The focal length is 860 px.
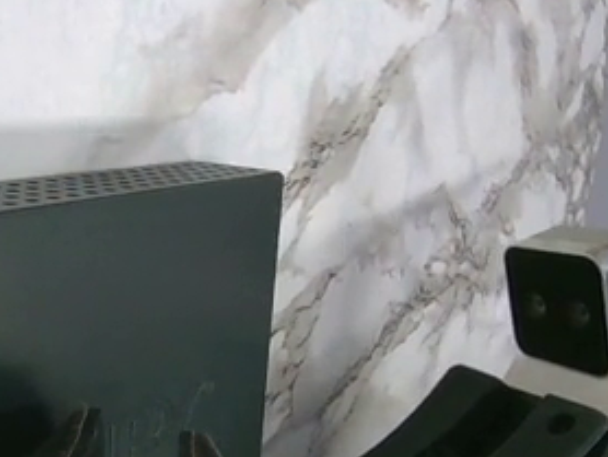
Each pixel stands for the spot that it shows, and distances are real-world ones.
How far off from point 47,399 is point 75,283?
0.068ft

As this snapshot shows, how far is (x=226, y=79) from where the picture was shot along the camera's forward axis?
0.221 metres

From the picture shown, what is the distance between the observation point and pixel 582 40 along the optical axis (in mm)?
536

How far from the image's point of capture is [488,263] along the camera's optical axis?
1.490ft

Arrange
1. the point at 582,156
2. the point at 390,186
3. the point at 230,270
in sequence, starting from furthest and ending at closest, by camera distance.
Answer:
the point at 582,156 → the point at 390,186 → the point at 230,270

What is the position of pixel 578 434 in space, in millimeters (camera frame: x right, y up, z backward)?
(74, -57, -242)

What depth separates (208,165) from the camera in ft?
0.657

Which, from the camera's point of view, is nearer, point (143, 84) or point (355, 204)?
point (143, 84)

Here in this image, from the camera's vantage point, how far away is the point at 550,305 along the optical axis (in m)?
0.291

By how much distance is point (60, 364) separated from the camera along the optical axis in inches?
5.64

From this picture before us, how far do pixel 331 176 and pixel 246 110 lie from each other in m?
0.057

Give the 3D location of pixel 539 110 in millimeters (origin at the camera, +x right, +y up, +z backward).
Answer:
(122, 60, -485)

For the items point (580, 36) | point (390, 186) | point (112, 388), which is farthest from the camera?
point (580, 36)

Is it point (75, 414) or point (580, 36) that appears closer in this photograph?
point (75, 414)

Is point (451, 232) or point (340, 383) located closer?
point (340, 383)

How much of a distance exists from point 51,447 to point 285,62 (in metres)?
0.151

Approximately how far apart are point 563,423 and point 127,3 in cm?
16.5

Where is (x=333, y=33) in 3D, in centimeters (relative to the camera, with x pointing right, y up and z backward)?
(0.8, 5.7, -26.6)

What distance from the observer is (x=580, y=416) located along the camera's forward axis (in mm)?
246

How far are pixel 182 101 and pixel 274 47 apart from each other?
1.69 inches

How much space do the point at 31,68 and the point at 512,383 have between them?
0.666 feet

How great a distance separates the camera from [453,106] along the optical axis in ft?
1.213

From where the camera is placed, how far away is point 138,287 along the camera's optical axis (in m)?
0.160
